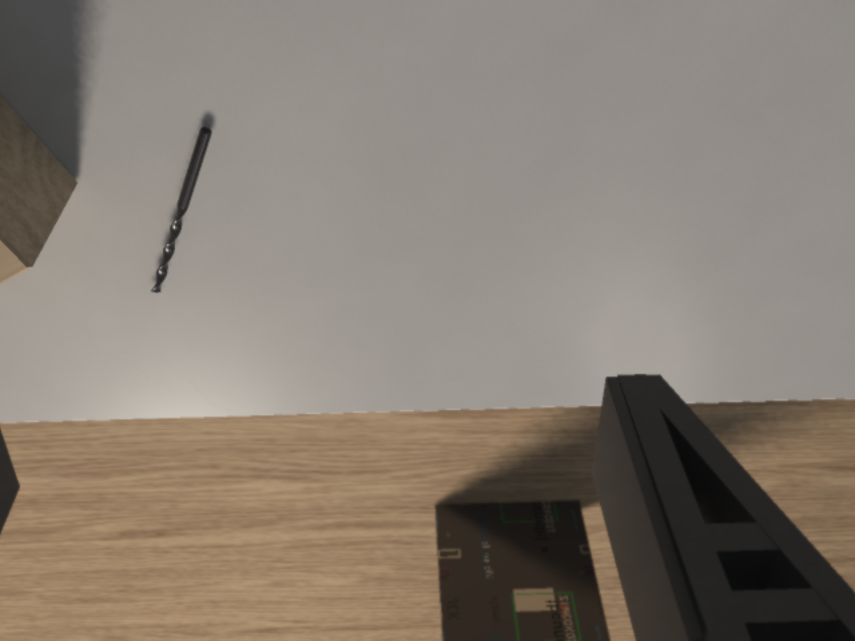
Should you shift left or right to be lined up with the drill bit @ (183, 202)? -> Left
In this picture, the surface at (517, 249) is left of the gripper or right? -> Right
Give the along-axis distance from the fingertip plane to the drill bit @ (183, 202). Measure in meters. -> 0.142 m
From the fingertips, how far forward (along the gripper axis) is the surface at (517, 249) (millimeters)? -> 144 mm
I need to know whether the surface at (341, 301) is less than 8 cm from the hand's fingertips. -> Nope
